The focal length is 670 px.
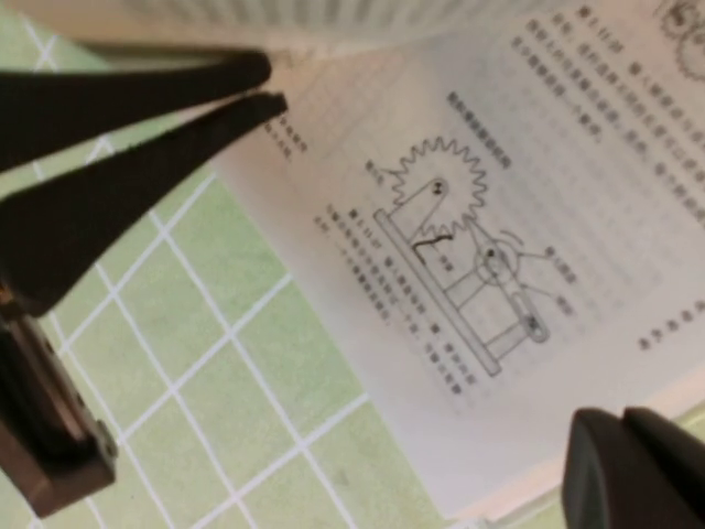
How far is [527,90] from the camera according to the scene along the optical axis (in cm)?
16.4

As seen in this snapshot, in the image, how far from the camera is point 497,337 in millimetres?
172

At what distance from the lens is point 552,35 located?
16.0cm

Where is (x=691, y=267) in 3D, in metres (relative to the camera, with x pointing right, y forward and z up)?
(0.075, 0.148, 0.003)

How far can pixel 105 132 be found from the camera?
137mm

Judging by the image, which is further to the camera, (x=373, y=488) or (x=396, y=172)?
(x=373, y=488)

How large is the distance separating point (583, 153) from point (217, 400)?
0.153 m

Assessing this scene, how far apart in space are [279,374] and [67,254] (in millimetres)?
109

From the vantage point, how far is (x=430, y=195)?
17.9cm

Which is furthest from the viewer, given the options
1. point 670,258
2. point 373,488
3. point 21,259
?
point 373,488

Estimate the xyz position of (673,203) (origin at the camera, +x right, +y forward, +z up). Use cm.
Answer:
(7.2, 14.9, 1.7)

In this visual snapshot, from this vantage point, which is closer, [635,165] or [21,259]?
[21,259]

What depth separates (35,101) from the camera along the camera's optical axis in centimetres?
12.8

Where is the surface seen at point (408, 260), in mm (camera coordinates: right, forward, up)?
(16, 184, 5)

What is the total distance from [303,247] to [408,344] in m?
0.044

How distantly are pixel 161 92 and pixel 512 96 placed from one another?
0.084 m

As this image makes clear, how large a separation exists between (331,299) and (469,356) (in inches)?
1.79

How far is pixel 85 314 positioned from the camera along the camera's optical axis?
0.278 m

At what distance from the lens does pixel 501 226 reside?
170 millimetres

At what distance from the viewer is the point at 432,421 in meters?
0.183

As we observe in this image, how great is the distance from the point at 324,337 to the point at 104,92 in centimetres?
10.4

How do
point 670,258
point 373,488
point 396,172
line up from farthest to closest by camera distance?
1. point 373,488
2. point 396,172
3. point 670,258

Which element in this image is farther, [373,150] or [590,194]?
[373,150]
